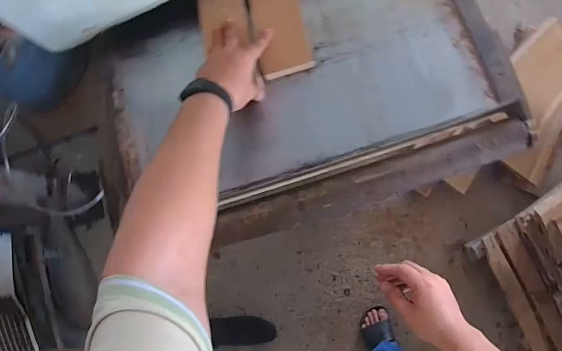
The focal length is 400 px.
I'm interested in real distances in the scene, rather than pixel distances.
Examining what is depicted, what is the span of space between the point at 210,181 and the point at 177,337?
180 millimetres

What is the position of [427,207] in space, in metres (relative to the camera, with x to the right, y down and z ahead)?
(0.507, 0.118, 1.334)

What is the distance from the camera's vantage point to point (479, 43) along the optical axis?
54.9cm

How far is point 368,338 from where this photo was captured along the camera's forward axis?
1.31 metres

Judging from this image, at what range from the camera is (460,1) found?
1.836 ft

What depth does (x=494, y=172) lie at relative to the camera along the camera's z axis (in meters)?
1.22

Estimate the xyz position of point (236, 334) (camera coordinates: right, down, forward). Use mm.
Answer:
(-183, 593, 1422)

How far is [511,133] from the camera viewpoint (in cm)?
53.8

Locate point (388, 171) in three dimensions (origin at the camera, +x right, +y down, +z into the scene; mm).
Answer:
(155, -6, 567)

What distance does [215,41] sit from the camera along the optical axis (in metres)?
0.59

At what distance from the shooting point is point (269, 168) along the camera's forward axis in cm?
59.5

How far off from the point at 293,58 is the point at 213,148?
0.25 m

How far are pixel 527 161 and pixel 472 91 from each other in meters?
0.80

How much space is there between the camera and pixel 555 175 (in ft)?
4.05

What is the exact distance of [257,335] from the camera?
4.621ft
